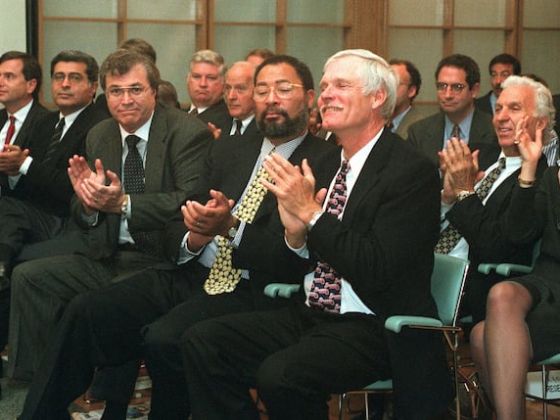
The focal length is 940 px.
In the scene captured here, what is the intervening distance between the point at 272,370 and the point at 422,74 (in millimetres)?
5724

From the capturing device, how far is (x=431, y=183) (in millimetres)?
2927

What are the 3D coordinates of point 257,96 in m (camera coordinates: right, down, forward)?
(-0.09, -0.44, 3.66)

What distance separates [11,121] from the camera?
5136 millimetres

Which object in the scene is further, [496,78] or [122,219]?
[496,78]

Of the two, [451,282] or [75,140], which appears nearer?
[451,282]

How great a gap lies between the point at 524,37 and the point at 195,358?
19.7ft

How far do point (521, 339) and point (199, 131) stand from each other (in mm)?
1619

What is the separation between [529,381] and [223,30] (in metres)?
4.71

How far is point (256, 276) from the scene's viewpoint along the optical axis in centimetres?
342

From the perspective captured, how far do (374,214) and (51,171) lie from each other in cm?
208

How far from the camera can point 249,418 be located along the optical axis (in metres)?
3.02

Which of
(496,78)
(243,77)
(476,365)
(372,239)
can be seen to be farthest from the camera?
(496,78)

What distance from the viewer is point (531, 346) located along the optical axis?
318 cm

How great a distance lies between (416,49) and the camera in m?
8.07

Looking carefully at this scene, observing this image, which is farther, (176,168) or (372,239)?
(176,168)

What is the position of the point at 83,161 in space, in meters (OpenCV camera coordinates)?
(-0.78, -0.19, 3.73)

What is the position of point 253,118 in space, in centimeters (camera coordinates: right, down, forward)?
(-14, -47, 489)

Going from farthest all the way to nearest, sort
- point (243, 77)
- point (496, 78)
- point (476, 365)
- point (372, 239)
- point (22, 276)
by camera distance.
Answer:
point (496, 78), point (243, 77), point (22, 276), point (476, 365), point (372, 239)

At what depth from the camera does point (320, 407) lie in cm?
282

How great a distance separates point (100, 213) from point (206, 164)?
0.52 meters

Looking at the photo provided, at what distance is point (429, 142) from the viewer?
550cm

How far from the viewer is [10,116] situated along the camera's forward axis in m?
5.17
